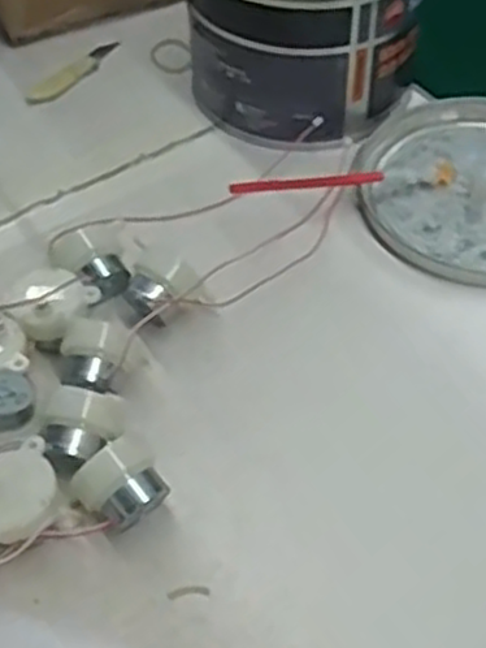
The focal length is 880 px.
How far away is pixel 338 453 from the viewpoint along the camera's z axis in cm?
36.2

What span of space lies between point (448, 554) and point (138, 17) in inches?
15.52

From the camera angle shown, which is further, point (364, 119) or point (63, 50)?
point (63, 50)

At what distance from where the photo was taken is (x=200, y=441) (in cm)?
36.4

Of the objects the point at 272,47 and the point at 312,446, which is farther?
the point at 272,47

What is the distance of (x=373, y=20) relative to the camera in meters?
0.43

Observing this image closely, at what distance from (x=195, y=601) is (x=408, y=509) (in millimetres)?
90

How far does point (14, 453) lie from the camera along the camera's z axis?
336 millimetres

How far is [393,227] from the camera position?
17.36 inches

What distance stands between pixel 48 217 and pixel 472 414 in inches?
9.09

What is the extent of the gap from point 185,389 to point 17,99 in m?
0.23

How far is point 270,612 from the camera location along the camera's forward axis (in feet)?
1.05

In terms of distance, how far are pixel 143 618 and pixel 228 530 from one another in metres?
0.04

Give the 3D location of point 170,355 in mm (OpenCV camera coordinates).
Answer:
(-32, 14, 393)

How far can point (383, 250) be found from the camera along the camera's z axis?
1.406 ft

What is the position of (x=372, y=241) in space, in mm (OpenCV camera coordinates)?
(64, -41, 432)

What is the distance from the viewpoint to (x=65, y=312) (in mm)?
378

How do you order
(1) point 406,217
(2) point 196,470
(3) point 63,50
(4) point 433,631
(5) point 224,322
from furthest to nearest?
(3) point 63,50 > (1) point 406,217 > (5) point 224,322 > (2) point 196,470 > (4) point 433,631

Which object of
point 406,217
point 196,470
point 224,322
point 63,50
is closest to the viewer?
point 196,470

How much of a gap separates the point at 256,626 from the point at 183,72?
335 mm

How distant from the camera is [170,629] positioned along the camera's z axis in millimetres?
318

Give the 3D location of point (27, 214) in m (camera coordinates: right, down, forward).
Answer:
(-0.109, -0.056, 0.452)

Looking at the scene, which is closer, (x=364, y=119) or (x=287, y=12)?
(x=287, y=12)
